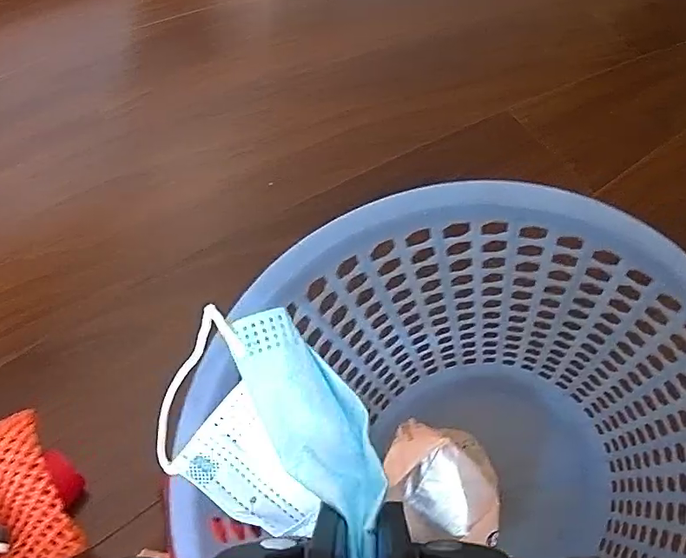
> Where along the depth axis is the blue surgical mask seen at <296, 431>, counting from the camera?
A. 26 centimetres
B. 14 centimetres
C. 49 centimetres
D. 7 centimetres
B.
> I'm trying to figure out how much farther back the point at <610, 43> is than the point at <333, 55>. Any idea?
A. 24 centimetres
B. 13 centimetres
A.
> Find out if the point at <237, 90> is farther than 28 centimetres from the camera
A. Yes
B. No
A.
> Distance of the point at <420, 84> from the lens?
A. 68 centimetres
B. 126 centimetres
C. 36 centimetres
A.
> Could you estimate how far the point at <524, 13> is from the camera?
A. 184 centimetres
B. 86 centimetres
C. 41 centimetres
B.
